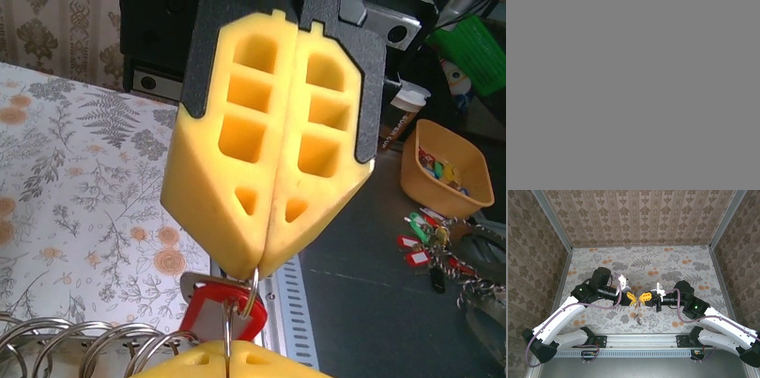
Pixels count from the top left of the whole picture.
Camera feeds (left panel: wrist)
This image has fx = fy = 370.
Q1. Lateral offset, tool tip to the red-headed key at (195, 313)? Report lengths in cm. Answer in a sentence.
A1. The lateral offset of the red-headed key at (195, 313) from the gripper fingertips is 0.7 centimetres left.

